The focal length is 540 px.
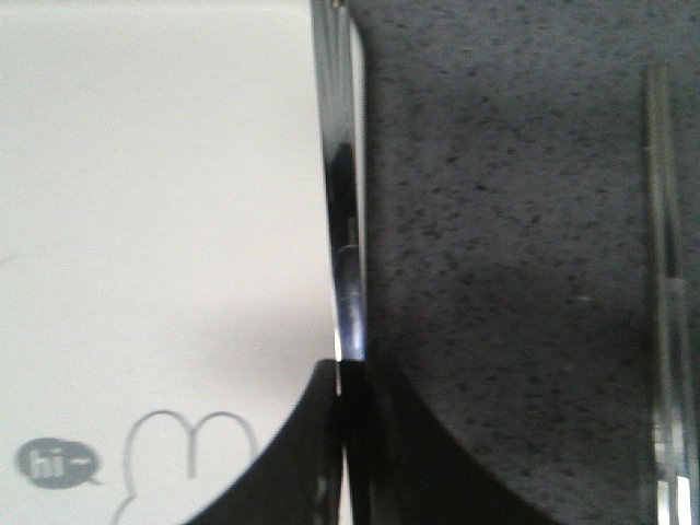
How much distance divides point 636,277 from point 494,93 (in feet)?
0.264

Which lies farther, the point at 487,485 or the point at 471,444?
the point at 471,444

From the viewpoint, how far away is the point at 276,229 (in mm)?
196

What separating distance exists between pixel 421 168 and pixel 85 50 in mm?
135

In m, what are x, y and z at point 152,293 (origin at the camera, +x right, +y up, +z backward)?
(-0.071, -0.016, -0.199)

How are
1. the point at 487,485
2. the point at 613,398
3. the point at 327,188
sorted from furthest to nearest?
the point at 613,398 > the point at 327,188 > the point at 487,485

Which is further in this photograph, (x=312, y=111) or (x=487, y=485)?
(x=312, y=111)

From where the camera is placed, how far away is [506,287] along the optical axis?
18.9 centimetres

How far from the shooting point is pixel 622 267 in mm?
186

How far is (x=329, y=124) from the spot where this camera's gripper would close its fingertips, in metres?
0.072

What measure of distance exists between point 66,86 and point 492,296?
177mm

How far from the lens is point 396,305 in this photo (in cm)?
19.2

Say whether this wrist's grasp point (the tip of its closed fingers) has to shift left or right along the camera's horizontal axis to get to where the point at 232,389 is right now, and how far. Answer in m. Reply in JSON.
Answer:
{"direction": "left", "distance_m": 0.044}

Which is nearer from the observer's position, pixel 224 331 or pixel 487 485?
pixel 487 485

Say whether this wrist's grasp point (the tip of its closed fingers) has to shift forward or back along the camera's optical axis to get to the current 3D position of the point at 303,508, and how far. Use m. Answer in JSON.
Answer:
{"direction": "back", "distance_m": 0.052}

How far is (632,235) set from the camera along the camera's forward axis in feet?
0.613

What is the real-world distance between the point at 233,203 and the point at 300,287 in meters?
0.039

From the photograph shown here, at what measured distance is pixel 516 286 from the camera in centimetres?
18.9

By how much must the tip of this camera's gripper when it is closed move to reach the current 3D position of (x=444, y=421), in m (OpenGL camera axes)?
(0.031, -0.027, -0.070)

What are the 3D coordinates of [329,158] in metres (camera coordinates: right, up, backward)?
(-0.004, 0.024, -0.142)

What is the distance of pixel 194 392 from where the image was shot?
195 mm

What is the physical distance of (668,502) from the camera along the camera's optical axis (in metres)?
0.178

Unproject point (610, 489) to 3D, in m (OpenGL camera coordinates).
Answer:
(0.088, -0.080, -0.181)

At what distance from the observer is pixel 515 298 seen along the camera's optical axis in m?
0.188

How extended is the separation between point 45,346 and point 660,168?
0.228 m

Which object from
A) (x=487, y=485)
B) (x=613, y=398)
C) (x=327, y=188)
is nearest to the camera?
(x=487, y=485)

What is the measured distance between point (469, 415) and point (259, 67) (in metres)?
0.146
